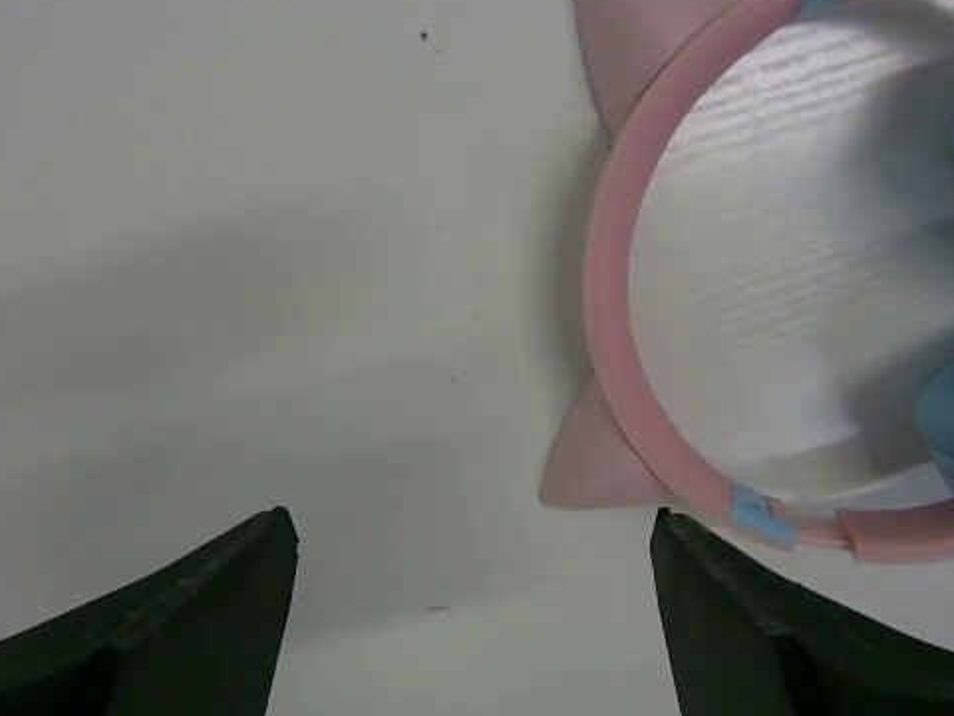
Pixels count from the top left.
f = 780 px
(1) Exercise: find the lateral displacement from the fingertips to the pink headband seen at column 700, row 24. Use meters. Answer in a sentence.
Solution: The side offset from the fingertips to the pink headband seen at column 700, row 24 works out to 0.065m right.
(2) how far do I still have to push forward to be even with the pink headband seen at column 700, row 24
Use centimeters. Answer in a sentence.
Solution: The pink headband seen at column 700, row 24 lies ahead of the gripper tips, along the gripper axis, by 15.7cm.
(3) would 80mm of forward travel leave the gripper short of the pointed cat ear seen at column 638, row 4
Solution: Yes
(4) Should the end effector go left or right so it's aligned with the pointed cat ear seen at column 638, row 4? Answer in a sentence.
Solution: Relative to the end effector, the pointed cat ear seen at column 638, row 4 falls on the right.
